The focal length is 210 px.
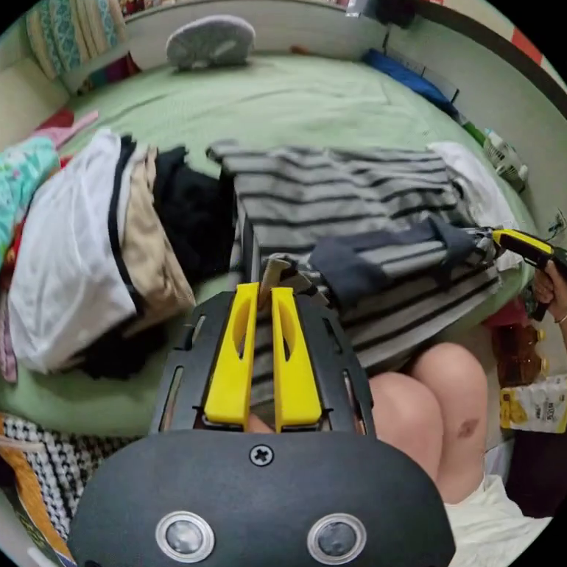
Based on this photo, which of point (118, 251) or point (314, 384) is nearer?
point (314, 384)

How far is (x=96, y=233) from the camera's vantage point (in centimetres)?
14.9

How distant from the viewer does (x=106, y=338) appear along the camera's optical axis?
0.540 feet

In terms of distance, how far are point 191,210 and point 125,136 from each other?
0.626 feet

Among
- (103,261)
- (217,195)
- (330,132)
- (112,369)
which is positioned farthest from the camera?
(330,132)

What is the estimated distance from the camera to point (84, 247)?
141mm

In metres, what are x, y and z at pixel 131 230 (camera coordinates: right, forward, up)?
(-0.167, 0.186, 0.062)

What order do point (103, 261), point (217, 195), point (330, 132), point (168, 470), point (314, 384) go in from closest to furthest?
1. point (168, 470)
2. point (314, 384)
3. point (103, 261)
4. point (217, 195)
5. point (330, 132)

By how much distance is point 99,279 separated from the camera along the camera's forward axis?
5.65 inches

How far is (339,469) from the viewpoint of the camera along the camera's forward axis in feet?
0.13

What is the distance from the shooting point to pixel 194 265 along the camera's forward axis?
0.797 ft

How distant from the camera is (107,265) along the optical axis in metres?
0.15

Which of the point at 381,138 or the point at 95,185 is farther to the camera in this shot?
the point at 381,138

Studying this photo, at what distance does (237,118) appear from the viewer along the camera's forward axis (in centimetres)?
38.6

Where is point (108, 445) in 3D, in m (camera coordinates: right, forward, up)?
(-0.401, 0.268, -0.374)

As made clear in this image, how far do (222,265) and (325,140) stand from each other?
35.7cm

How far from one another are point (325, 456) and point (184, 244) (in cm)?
25.7

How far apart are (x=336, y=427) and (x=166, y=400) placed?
6.0 centimetres

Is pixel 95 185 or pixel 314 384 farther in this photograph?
pixel 95 185

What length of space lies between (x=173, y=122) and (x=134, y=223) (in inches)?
15.44

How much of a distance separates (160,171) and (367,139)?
0.46m

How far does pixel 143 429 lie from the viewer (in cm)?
20.6

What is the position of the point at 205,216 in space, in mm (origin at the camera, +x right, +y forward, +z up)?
(-100, 252, 89)
